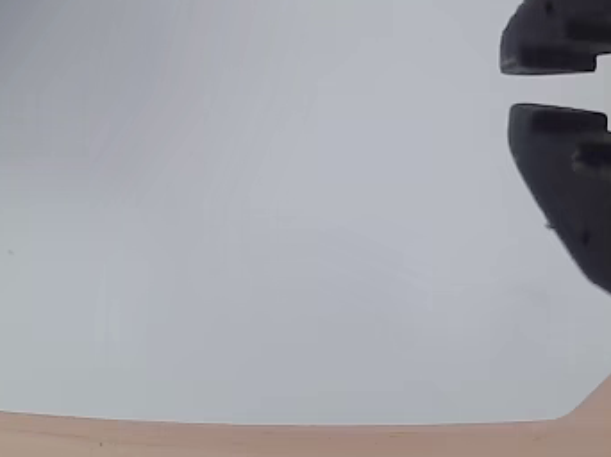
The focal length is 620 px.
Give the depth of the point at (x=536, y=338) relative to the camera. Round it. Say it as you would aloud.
Thirty-four centimetres
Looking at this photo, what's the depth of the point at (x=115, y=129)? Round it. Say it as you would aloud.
Twenty-six centimetres
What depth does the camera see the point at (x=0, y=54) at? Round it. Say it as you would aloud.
Twenty-four centimetres
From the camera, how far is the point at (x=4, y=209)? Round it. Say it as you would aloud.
Twenty-eight centimetres
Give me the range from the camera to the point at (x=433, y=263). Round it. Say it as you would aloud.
Thirty-one centimetres
